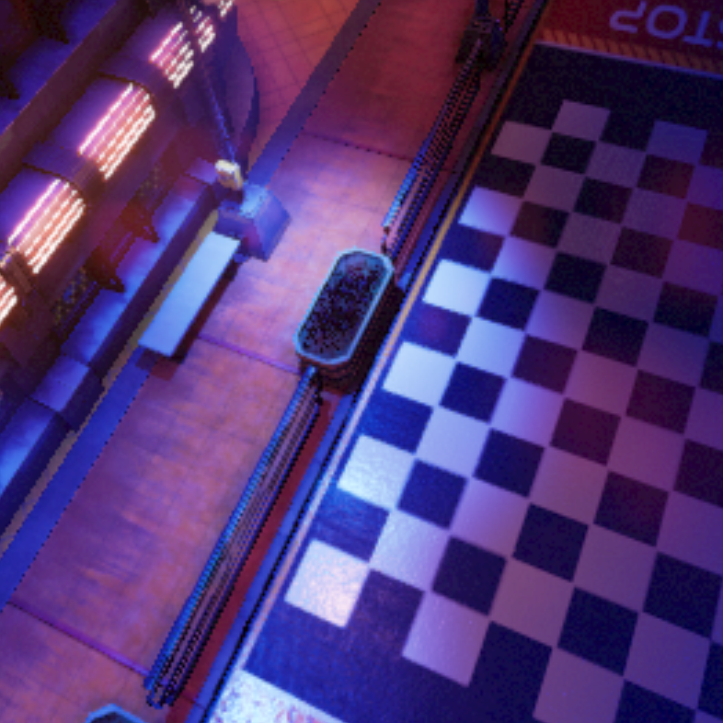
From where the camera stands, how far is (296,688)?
42.1 ft

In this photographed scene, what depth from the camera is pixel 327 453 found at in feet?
46.6

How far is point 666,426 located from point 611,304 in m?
2.27

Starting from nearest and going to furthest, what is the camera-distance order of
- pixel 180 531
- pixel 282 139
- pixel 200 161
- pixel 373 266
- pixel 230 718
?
pixel 230 718
pixel 180 531
pixel 373 266
pixel 200 161
pixel 282 139

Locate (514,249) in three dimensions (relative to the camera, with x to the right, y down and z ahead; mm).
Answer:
(2725, -2095, 15960)

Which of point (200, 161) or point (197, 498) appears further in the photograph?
point (200, 161)

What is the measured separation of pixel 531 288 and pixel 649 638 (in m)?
5.75

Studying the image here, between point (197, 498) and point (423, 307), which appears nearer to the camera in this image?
point (197, 498)

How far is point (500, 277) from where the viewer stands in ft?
51.5

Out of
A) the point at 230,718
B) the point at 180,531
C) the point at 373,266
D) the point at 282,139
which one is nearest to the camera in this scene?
the point at 230,718

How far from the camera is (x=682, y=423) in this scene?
1416 centimetres

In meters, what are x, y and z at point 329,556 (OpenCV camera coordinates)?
(-0.51, 2.78, 13.65)

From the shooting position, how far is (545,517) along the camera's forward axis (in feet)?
44.8

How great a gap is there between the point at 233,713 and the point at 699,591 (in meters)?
6.59

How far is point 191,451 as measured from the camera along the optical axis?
1441 cm

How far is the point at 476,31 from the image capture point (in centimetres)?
1738

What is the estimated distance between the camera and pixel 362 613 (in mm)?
13221

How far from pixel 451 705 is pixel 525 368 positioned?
5.18 metres

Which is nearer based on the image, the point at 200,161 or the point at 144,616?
the point at 144,616

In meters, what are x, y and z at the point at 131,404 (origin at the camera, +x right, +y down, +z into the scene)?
(-3.91, 0.64, 14.92)

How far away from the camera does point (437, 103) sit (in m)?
17.6

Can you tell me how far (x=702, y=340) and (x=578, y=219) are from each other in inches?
120

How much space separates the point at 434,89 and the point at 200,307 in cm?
700
